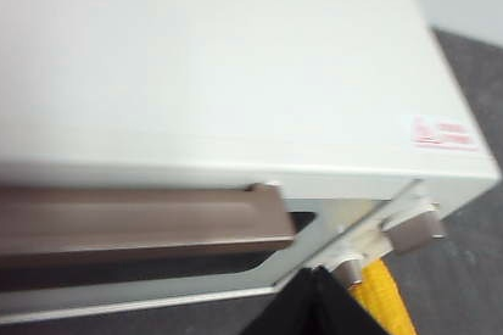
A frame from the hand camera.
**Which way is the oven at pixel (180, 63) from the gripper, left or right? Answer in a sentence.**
Measured against the claw, the oven at pixel (180, 63) lies left.

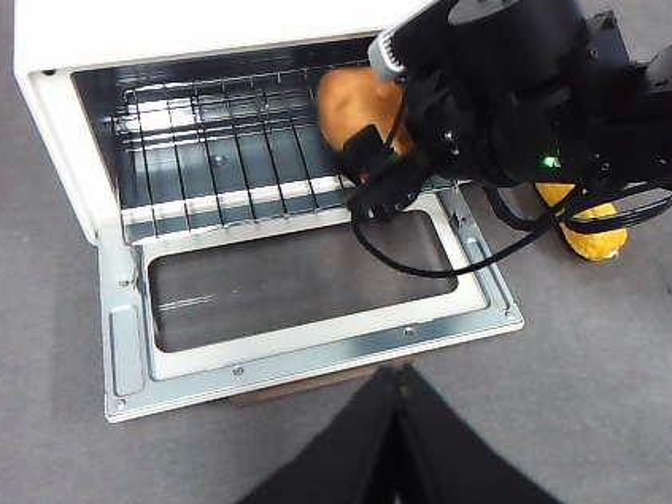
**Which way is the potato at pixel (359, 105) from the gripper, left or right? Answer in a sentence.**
Measured against the claw, the potato at pixel (359, 105) lies left.

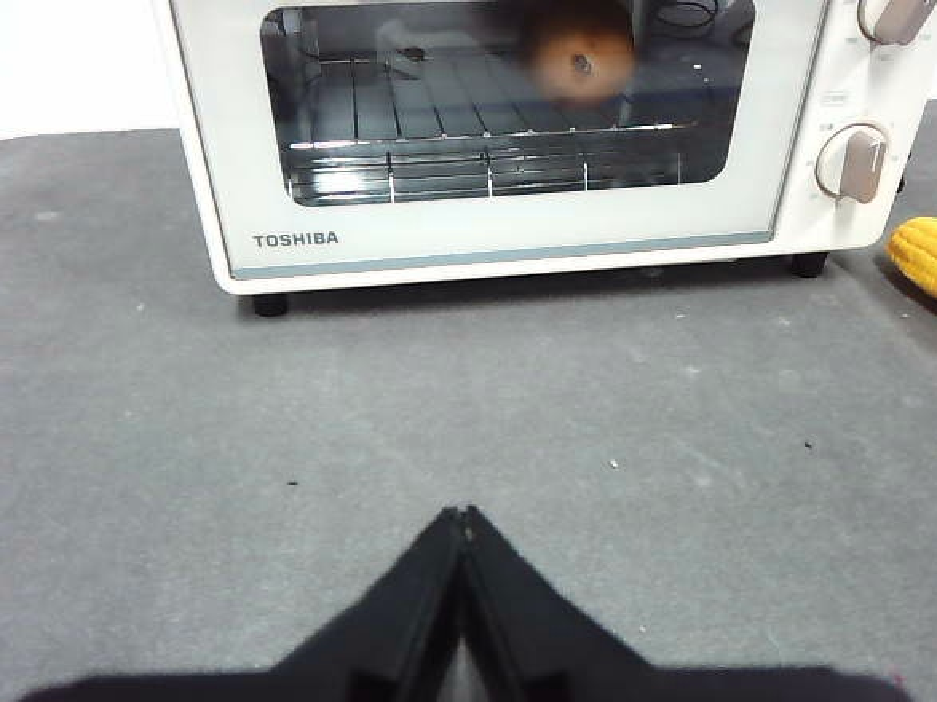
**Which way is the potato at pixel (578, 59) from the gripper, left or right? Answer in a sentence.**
Measured against the claw, the potato at pixel (578, 59) lies right.

